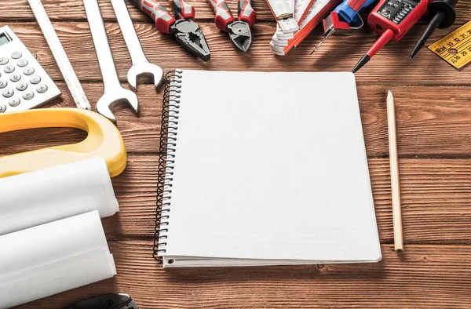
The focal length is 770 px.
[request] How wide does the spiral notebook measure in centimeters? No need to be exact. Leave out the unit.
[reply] 16
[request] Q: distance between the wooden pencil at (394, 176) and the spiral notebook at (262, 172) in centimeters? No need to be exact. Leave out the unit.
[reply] 11
